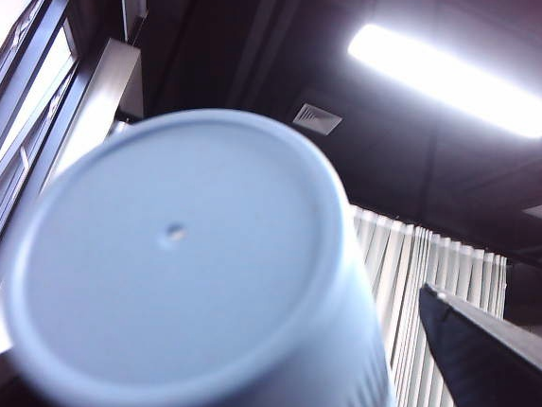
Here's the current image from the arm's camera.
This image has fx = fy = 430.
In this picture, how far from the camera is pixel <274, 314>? Around 0.067 meters
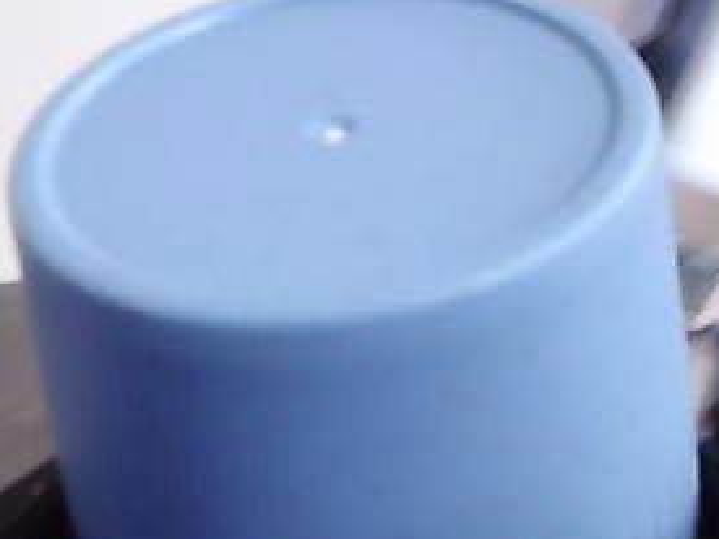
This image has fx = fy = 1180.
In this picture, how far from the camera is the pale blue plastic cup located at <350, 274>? Around 0.084 meters
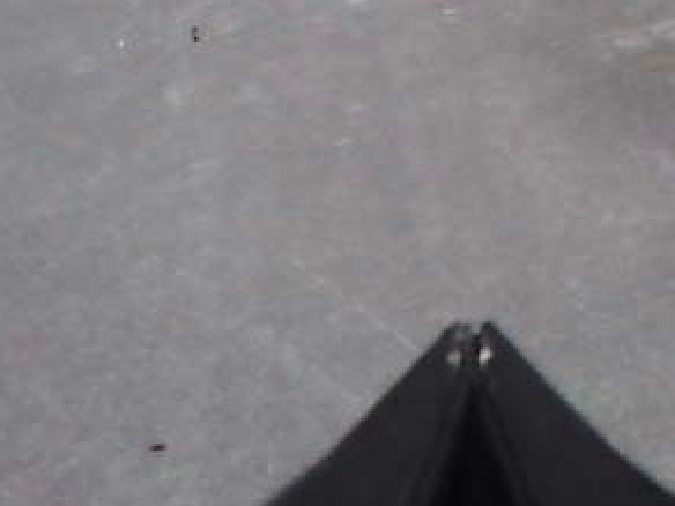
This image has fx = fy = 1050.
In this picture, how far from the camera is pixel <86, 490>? Around 0.289 meters
